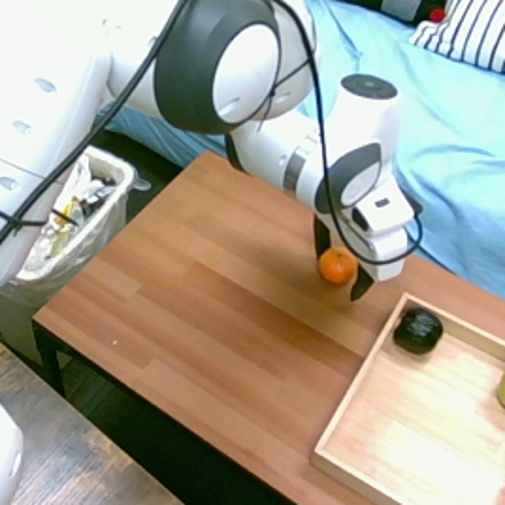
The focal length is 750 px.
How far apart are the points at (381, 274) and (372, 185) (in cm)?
14.3
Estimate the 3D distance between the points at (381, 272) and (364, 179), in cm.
16.0
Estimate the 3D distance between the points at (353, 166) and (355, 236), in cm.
18.6
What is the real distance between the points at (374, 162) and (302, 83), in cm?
23.7
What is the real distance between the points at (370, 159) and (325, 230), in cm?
26.2
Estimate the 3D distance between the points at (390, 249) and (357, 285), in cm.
12.1
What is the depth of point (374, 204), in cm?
93.6
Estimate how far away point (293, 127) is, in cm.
87.9
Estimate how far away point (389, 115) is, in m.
0.873
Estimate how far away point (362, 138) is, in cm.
85.6
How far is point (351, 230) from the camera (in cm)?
100.0
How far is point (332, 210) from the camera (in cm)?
86.5
